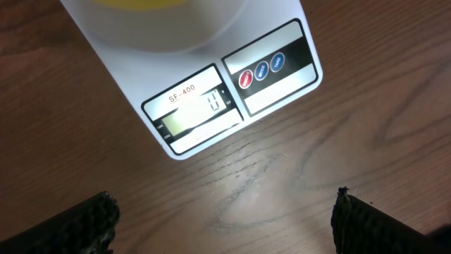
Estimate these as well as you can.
delta to the scale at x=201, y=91 (gripper frame): left by 20 mm, up by 17 mm, forward by 106 mm
